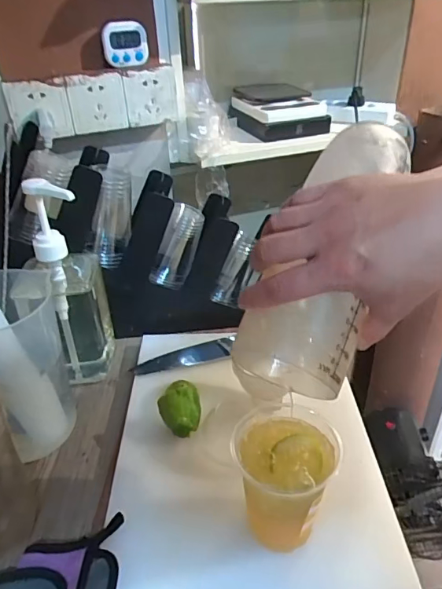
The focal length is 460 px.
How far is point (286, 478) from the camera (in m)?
0.39
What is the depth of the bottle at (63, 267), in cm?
64.3
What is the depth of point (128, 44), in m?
0.71
